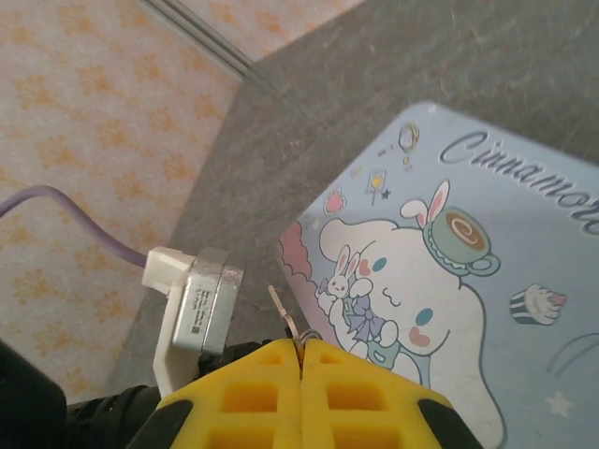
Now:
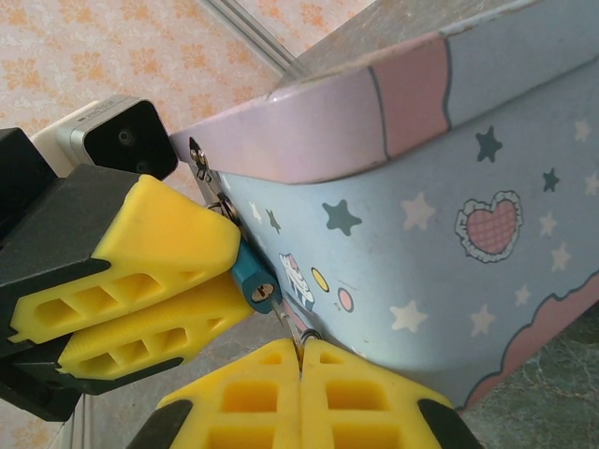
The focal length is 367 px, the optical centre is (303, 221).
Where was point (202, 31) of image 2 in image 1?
[152, 39]
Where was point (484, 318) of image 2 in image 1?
out of view
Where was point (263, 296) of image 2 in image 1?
moved
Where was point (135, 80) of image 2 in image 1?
[87, 101]
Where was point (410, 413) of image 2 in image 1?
on the gripper
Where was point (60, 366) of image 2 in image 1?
out of view
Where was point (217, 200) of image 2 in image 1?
hidden
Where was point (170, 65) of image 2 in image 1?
[123, 80]
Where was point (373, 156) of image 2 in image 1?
out of view
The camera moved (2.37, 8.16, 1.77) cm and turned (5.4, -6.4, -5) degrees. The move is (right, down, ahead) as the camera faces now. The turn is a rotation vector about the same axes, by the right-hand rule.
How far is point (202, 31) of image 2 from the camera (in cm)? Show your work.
Same point in image 1: (152, 39)
Lens distortion: small
Corrected for the turn = (152, 39) rotated by (-5.4, 6.4, 5) degrees = (217, 76)
Shift in y = 76 - 31 = 45 px
Pixels from centre = 76 - 221 = -145 px
Depth = (focal length * move down - pixels from centre * move ahead) / shift = (367 * 8.16 - (-145) * 1.77) / 45 = (2994.72 - (-256.65)) / 45 = 3251.37 / 45 = 72.3 cm
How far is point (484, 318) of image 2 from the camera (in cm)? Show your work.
Same point in image 1: out of view, so can't triangulate
Estimated depth: about 7.9 cm
